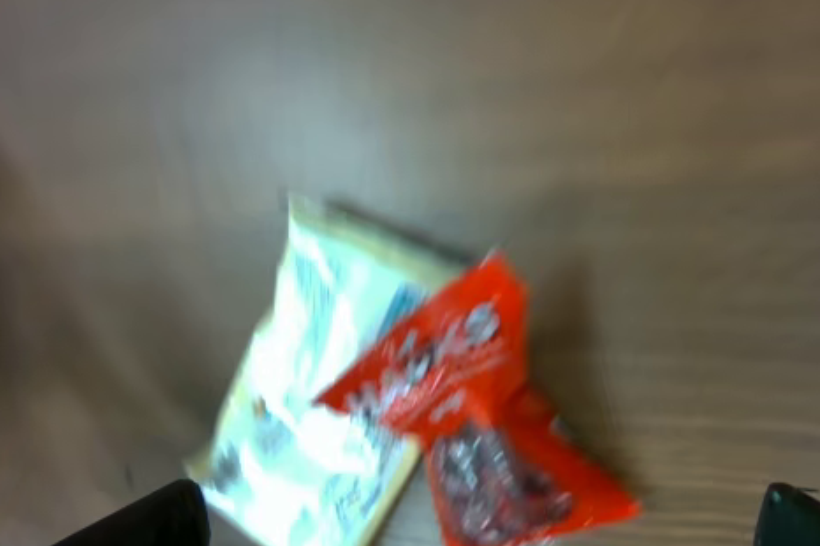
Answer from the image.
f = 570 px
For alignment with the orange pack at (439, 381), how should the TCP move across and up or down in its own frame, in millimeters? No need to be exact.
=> Left: 21 millimeters and down: 73 millimeters
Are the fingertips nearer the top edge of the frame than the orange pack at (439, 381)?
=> No
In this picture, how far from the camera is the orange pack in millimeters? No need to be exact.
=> Approx. 264 millimeters
